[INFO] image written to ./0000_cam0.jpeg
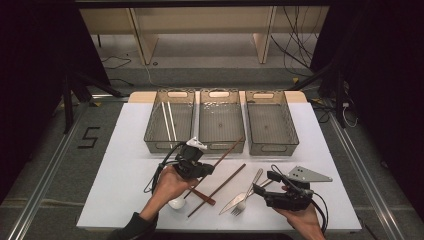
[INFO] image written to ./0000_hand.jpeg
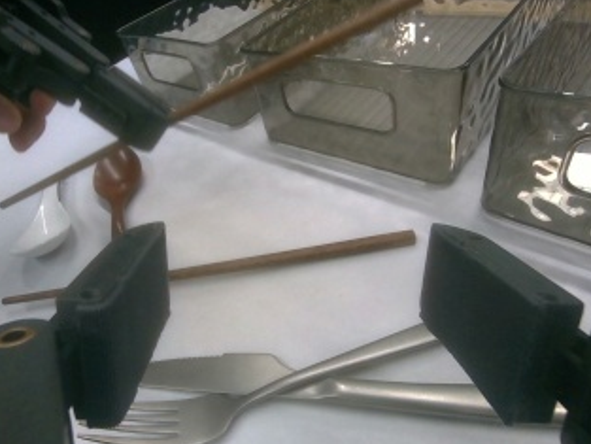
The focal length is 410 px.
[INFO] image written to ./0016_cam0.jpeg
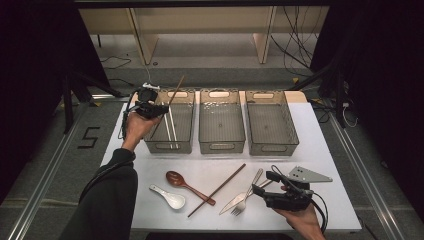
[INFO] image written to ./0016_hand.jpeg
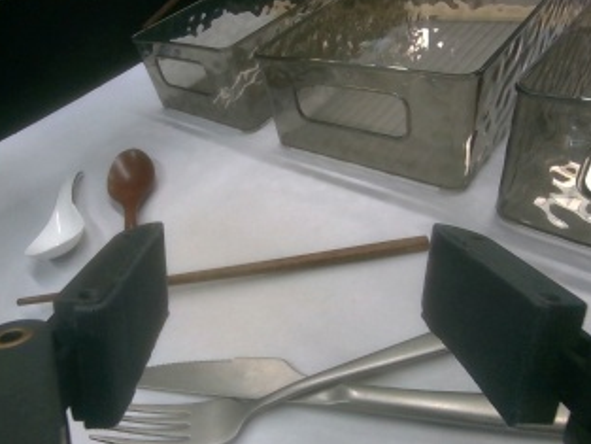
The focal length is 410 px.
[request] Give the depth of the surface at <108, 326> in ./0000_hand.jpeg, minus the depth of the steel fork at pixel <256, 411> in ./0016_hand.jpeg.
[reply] -0.113 metres.
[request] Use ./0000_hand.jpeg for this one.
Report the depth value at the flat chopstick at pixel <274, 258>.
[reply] 0.241 metres.
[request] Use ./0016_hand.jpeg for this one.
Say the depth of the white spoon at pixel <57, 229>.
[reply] 0.299 metres.
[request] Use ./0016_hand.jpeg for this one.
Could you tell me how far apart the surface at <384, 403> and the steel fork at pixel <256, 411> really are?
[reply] 0.054 metres.
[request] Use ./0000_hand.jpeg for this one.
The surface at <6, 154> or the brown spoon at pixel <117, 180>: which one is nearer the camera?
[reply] The brown spoon at pixel <117, 180>.
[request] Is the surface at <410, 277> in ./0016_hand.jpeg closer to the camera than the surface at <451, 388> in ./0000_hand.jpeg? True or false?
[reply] False.
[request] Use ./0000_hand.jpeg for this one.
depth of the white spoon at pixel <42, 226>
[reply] 0.298 metres.
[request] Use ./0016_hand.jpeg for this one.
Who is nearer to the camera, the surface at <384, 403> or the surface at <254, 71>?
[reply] The surface at <384, 403>.
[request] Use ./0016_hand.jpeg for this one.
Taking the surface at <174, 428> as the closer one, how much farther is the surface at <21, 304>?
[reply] 0.080 metres.
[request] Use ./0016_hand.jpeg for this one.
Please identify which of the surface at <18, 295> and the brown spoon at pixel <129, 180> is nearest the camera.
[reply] The surface at <18, 295>.
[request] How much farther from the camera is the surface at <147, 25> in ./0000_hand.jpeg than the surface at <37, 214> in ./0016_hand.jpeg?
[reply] 0.075 metres.
